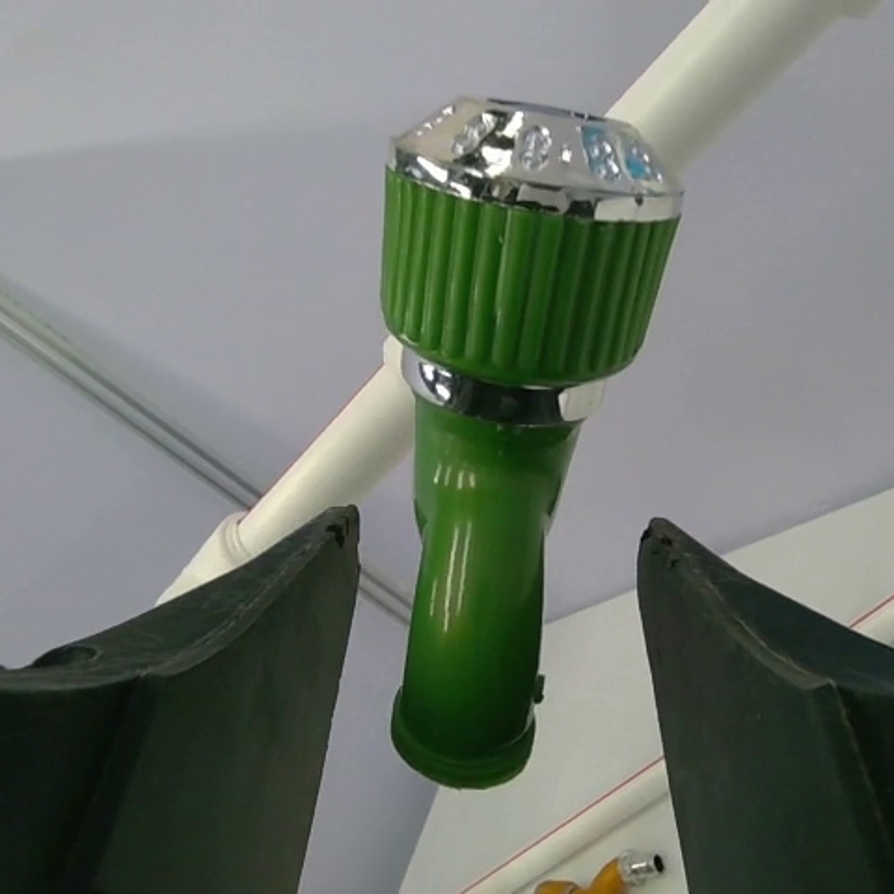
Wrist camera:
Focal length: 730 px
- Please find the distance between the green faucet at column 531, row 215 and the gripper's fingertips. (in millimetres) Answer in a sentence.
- The Euclidean distance from the gripper fingertips to the green faucet at column 531, row 215 is 76 millimetres.
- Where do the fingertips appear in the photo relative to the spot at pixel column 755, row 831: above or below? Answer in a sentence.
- In the photo, the fingertips are above the spot at pixel column 755, row 831.
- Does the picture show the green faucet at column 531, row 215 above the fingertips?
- Yes.
